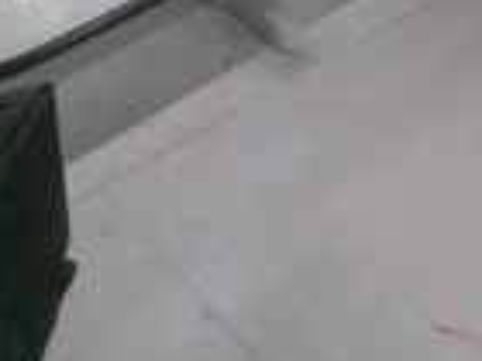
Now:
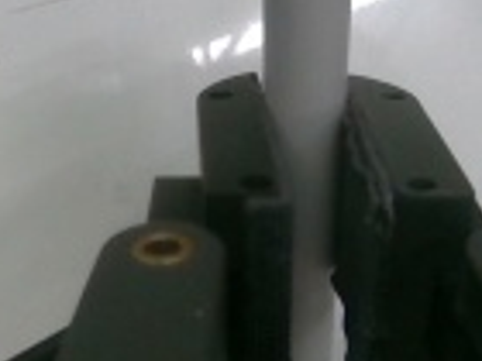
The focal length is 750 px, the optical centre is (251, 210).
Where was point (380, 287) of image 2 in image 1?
on the gripper
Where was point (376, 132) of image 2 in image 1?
on the gripper
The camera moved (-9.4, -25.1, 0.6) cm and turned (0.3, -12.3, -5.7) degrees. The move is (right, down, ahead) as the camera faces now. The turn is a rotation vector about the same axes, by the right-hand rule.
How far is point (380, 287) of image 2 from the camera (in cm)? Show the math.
Same point in image 1: it moves with the camera, so can't triangulate
Depth by eye ≈ 8.7 cm
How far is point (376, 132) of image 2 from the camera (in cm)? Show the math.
Same point in image 1: it moves with the camera, so can't triangulate
Depth by eye ≈ 9.5 cm
